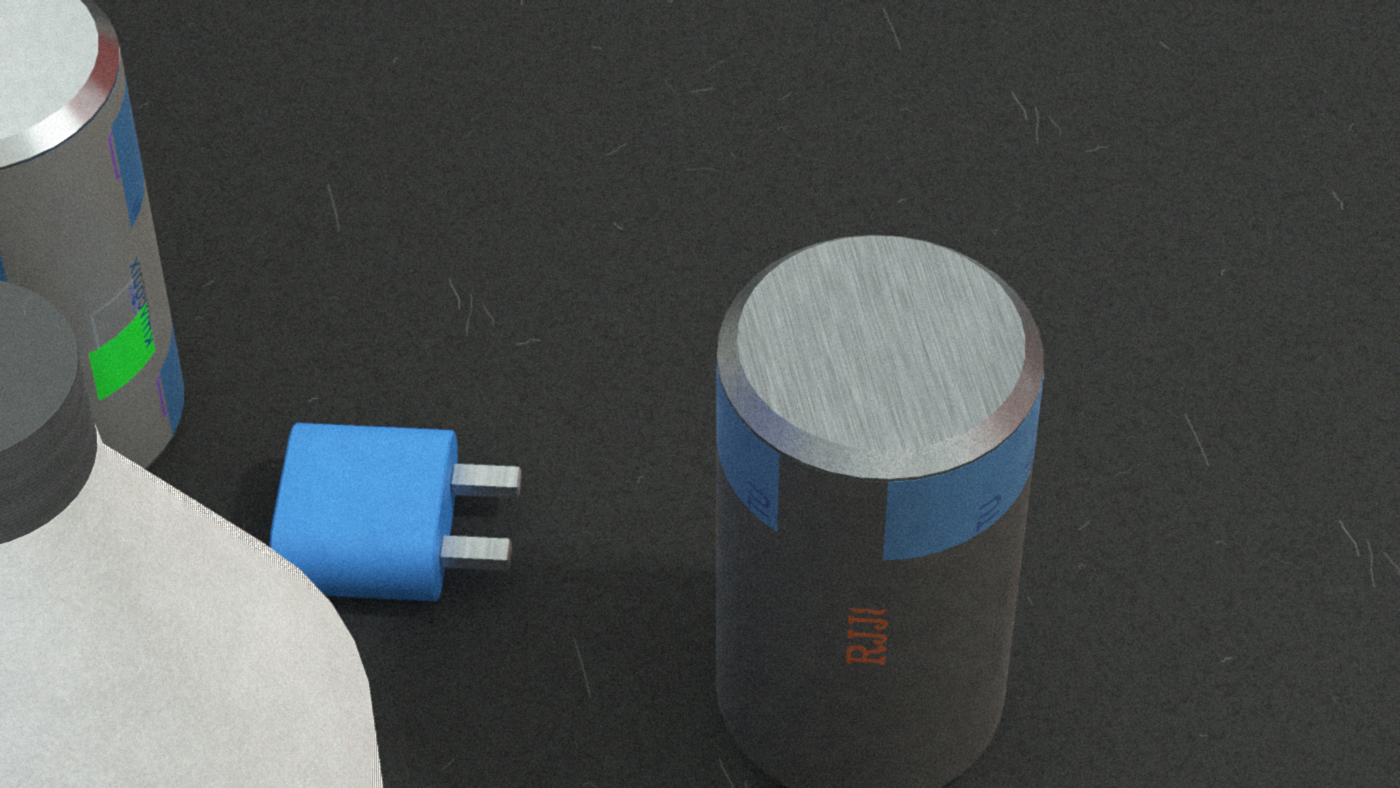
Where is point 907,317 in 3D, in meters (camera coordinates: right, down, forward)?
(0.042, -0.015, 0.638)

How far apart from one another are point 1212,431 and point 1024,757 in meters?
0.110

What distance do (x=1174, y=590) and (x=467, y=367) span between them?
7.27 inches

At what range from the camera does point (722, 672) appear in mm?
704

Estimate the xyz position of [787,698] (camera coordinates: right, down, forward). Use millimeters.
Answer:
(19, 66, 680)

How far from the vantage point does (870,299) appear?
0.642 meters

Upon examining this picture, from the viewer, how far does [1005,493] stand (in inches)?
25.09

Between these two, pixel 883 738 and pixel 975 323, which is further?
pixel 883 738

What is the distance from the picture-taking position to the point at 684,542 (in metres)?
0.756

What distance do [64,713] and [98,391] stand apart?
1.148 feet

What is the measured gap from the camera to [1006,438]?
62.3cm

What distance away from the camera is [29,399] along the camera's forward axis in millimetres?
374

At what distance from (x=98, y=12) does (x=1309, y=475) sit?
0.308 metres

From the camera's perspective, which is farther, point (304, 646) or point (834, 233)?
point (834, 233)

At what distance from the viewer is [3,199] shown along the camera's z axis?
680 mm

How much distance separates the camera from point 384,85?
33.88 inches

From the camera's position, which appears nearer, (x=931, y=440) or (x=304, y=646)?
(x=304, y=646)
